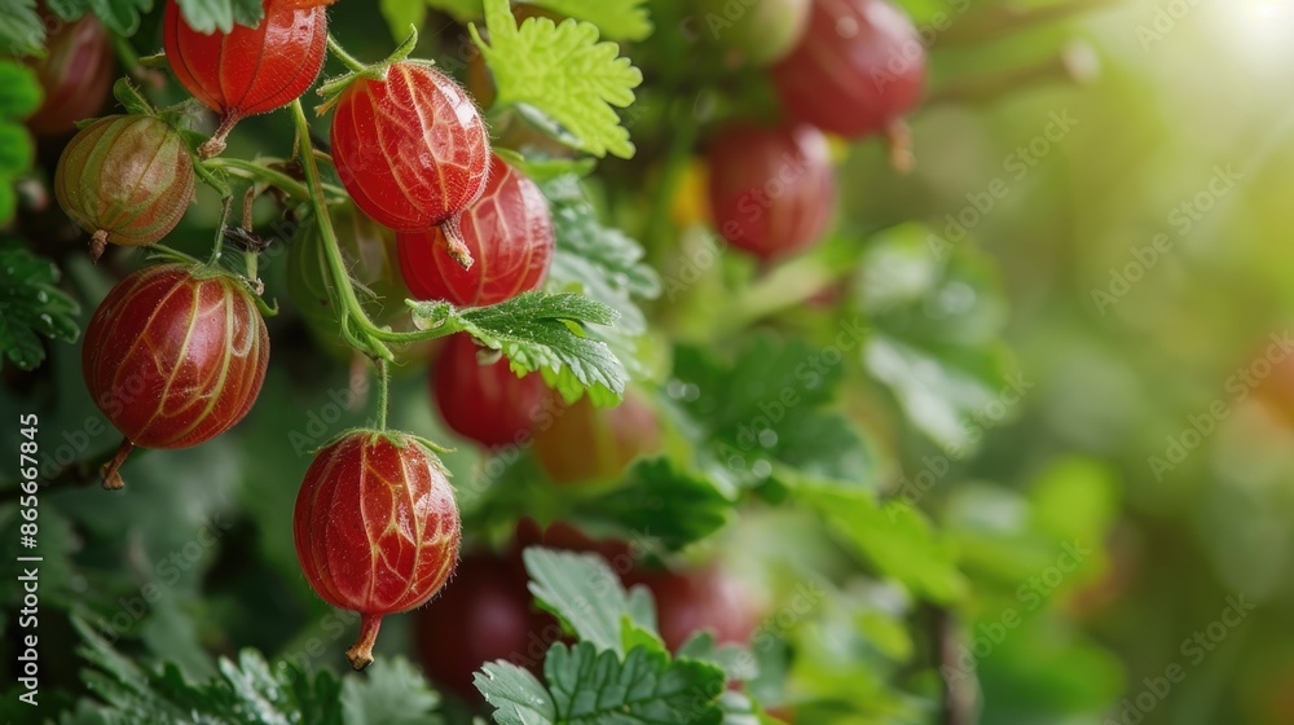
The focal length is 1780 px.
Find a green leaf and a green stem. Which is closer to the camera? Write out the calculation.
Green leaf: pixel (936, 333), depth ≈ 32.4 cm
Green stem: pixel (337, 262), depth ≈ 19.3 cm
Comparison: 19.3 < 32.4
Closer to the camera: green stem
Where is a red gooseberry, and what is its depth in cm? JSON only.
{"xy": [375, 528], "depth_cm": 19.1}
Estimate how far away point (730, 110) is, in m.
0.287
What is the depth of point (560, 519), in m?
0.266
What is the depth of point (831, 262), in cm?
33.1
